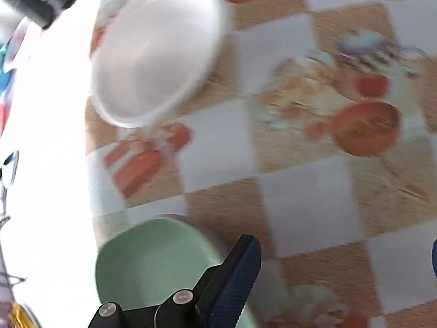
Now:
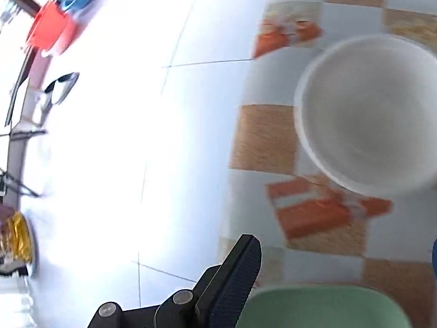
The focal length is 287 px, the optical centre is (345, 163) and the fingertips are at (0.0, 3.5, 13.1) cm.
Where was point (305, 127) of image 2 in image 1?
[99, 95]
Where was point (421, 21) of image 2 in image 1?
out of view
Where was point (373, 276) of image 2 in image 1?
[196, 210]
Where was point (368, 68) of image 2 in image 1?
[144, 24]
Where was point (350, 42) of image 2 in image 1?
[125, 11]
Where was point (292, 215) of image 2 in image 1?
[124, 175]
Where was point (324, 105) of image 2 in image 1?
[118, 71]
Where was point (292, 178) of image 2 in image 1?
[117, 144]
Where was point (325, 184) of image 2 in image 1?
[141, 138]
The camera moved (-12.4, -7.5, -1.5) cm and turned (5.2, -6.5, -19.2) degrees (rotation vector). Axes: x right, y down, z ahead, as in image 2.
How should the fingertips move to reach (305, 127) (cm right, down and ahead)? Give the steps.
Same point in image 1: (99, 95)
Lens distortion: too large to triangulate
Estimated depth ≈ 20.6 cm
Right of the camera = (x - centre x) · depth / focal length = (305 - 345) · 20.6 / 287 = -2.9 cm
Down from the camera = (y - centre y) · depth / focal length = (127 - 163) · 20.6 / 287 = -2.6 cm
From the fingertips = (right, down, depth) - fingertips = (-2.9, -2.6, 20.6) - (0.0, 3.5, 13.1) = (-2.9, -6.1, 7.5) cm
If I closed now, would that point be between the fingertips? no
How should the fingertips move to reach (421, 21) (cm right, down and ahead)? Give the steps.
Same point in image 1: out of view, so can't triangulate
Estimated depth ≈ 26.7 cm
Right of the camera ≈ 8.0 cm
Down from the camera ≈ -14.9 cm
From the fingertips = (right, down, depth) - fingertips = (8.0, -14.9, 26.7) - (0.0, 3.5, 13.1) = (8.0, -18.4, 13.6) cm
If I closed now, would that point be between the fingertips? no
